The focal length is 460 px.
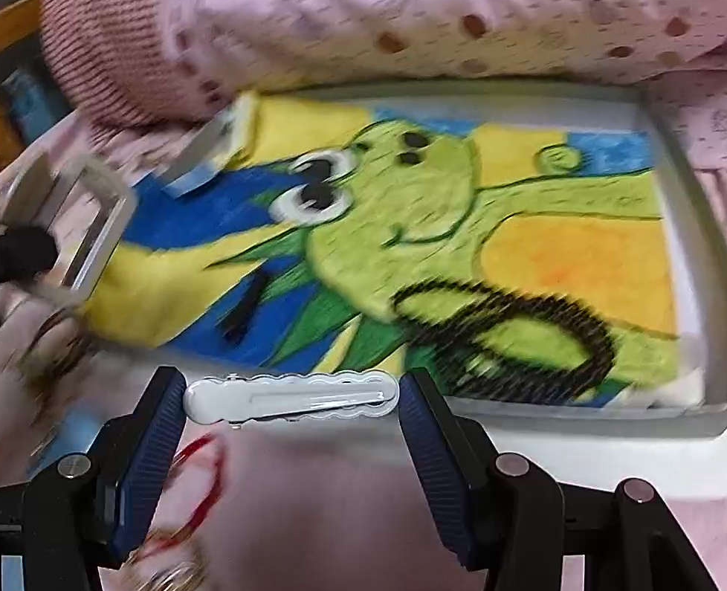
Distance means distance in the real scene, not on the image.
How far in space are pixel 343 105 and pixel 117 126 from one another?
0.271 m

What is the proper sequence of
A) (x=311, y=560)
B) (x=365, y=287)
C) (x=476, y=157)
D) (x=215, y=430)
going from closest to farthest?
(x=311, y=560) < (x=215, y=430) < (x=365, y=287) < (x=476, y=157)

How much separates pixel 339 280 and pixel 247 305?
0.052 metres

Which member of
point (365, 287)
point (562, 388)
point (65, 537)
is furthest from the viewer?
point (365, 287)

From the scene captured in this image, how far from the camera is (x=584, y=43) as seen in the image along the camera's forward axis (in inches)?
8.84

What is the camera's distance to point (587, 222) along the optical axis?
239mm

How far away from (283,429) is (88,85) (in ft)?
1.343

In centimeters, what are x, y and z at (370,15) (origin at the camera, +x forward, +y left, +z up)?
(24.8, -1.0, 17.3)

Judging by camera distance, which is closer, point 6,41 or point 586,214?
point 586,214

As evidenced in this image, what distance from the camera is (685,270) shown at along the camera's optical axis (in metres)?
0.202

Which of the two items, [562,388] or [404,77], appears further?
[404,77]

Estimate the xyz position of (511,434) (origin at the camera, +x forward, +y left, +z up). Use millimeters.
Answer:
(174, -61, -57)

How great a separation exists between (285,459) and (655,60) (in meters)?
0.319

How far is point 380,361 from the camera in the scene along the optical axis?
0.208 meters

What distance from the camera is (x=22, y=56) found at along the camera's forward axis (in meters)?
1.101

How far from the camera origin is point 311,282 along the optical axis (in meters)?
0.249

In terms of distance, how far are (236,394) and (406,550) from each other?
0.094 metres

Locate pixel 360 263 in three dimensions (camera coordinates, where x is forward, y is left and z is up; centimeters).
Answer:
(25.2, 0.2, 1.7)

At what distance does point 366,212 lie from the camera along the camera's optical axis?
0.279 meters

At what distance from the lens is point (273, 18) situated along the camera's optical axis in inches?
10.26

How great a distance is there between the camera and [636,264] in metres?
0.214

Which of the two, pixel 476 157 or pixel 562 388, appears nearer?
pixel 562 388

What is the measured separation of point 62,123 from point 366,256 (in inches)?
18.05
